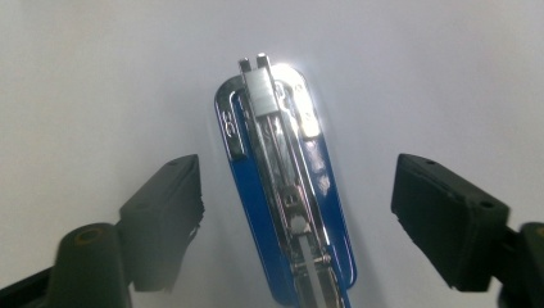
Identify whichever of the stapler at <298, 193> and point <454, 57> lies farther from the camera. point <454, 57>
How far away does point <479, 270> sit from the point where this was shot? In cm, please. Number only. 6.8
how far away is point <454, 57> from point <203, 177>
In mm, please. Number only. 174
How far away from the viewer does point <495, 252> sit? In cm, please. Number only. 6.6
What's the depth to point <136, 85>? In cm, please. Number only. 17.9
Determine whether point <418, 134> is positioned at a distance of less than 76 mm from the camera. No
